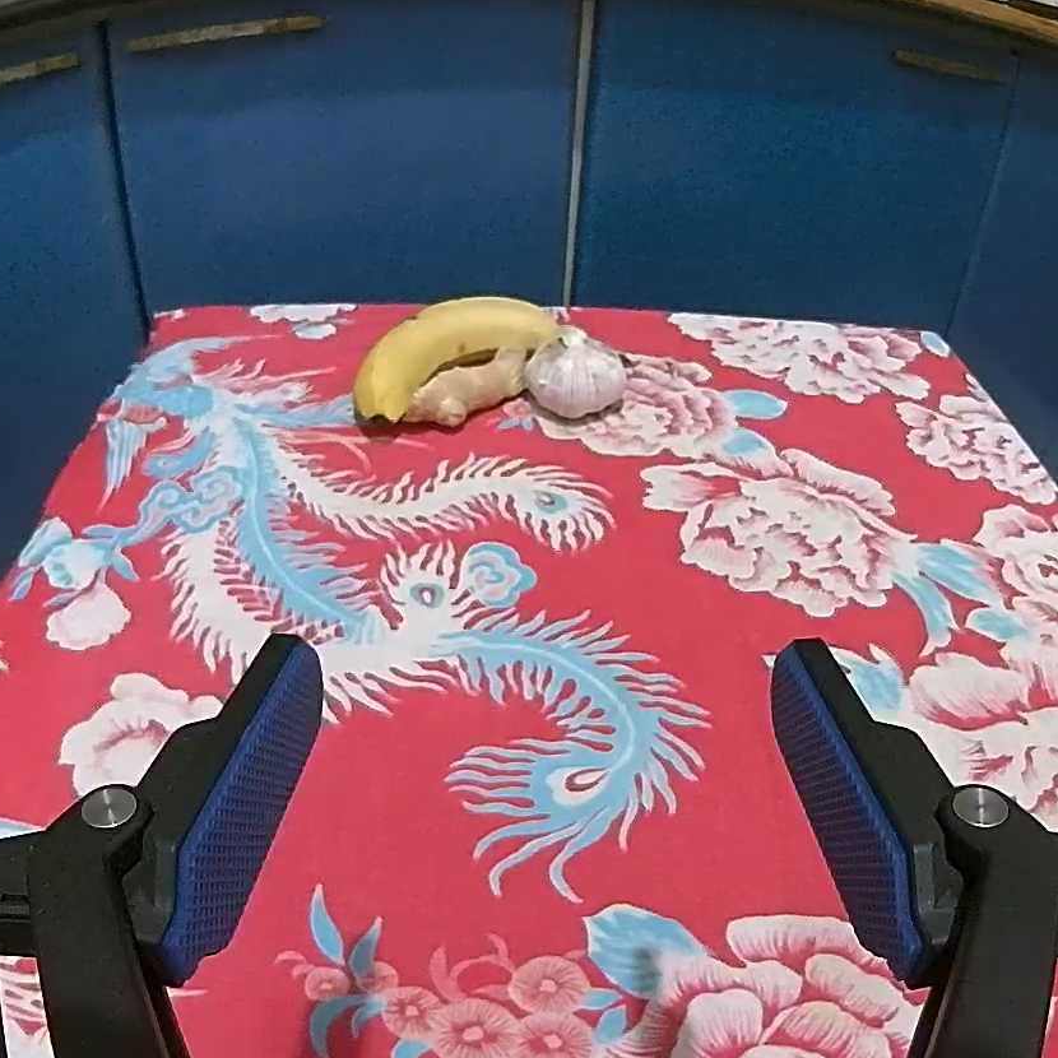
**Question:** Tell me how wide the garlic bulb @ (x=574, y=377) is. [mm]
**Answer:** Approximately 51 millimetres

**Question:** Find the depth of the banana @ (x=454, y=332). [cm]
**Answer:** Approximately 45.5 centimetres

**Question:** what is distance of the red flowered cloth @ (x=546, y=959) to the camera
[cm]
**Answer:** Approximately 20.0 centimetres

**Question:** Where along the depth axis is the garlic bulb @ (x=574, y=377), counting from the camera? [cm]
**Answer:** Approximately 41.8 centimetres

